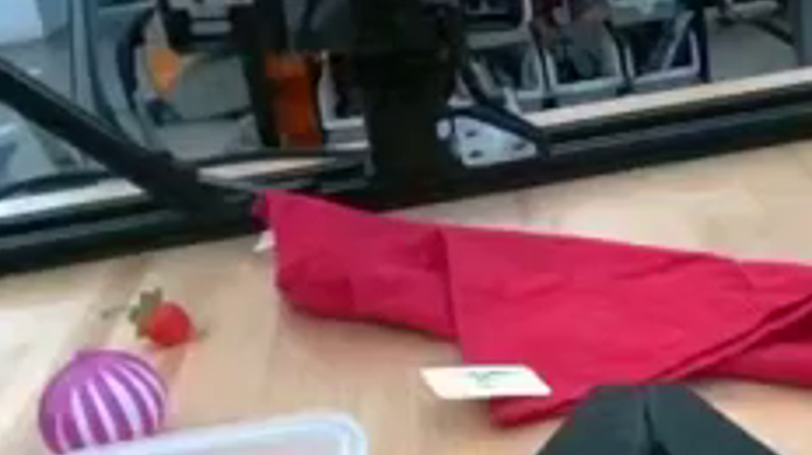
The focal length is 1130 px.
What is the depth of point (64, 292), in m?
0.699
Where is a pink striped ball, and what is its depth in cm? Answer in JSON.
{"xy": [103, 407], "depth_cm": 46.9}
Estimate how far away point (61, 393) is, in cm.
47.3
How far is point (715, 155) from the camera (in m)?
0.763
